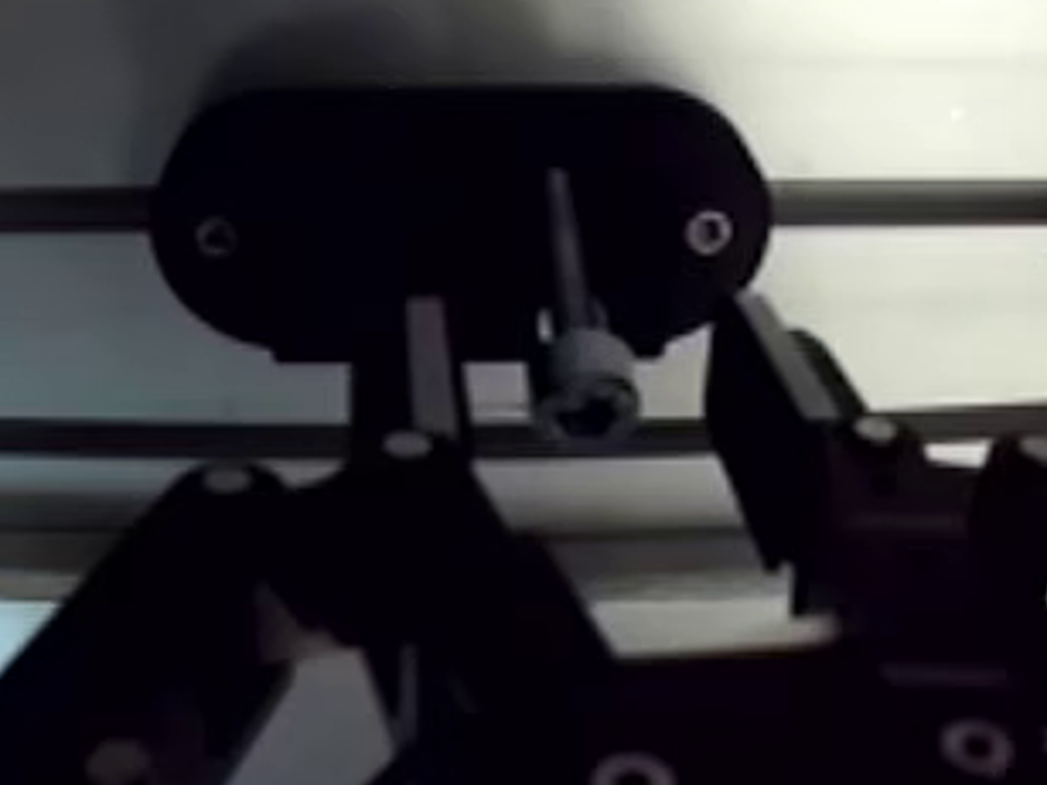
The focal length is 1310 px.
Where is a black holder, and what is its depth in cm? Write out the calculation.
Location: (349, 216)
Endpoints: (148, 223), (772, 223)
Size in the image = 772 − 148 = 624 px
Physical size ≈ 10.4 cm
Depth = focal length × physical size ÷ size in the image = 1310 × 10.4 ÷ 624 = 21.8 cm
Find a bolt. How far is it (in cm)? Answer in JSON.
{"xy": [581, 370], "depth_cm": 17.3}
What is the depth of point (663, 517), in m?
0.254
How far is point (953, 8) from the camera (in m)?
0.204
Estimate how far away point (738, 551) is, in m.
0.254
